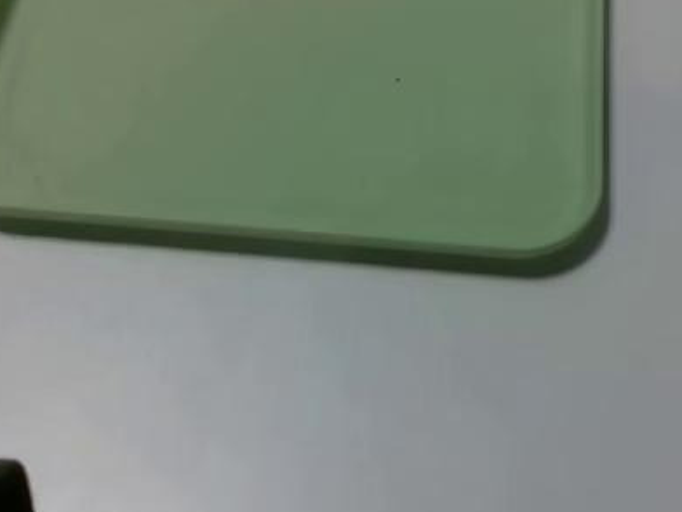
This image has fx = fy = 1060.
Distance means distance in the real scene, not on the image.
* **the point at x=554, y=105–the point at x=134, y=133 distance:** 16.9 cm
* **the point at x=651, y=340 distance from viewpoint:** 37.1 cm
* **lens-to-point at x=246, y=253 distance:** 40.1 cm
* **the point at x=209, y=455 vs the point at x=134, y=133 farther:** the point at x=134, y=133
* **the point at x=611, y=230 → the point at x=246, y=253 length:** 13.8 cm
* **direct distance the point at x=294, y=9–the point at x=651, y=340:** 20.8 cm
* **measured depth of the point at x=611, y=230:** 39.5 cm
